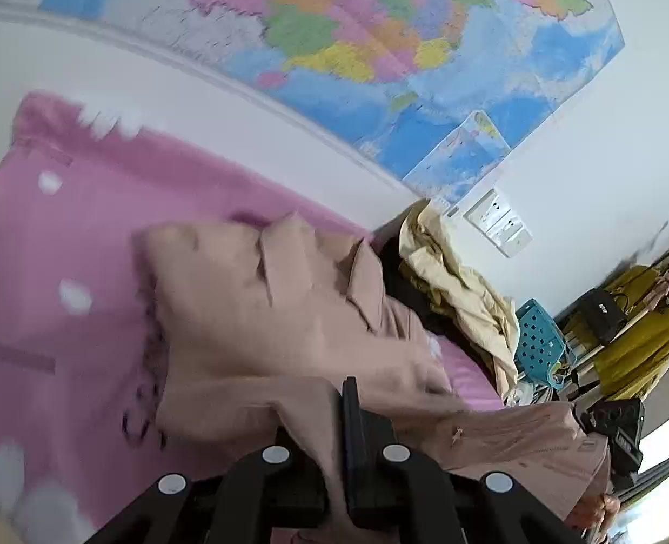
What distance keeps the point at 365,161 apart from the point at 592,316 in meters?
1.15

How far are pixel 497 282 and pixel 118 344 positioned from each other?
0.88 meters

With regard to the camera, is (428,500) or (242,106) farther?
(242,106)

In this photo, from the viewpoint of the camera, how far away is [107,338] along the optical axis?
203mm

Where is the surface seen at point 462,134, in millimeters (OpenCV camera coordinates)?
(203, -224, 478)

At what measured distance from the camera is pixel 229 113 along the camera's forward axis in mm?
376

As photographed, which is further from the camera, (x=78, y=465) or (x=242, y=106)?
(x=242, y=106)

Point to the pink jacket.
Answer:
(277, 324)

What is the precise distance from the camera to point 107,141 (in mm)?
323

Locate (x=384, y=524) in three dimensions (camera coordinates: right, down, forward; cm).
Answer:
(1.2, 5.9, 6.2)

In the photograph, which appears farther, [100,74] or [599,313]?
[599,313]

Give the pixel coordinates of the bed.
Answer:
[34, 259]

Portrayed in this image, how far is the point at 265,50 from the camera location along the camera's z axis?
0.32 meters

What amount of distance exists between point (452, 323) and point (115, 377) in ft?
1.89

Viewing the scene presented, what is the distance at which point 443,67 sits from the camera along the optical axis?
0.38 m

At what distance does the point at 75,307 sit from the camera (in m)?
0.20

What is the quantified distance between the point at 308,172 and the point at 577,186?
0.62 m

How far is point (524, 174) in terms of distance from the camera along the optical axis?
0.56m

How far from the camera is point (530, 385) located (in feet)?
3.32
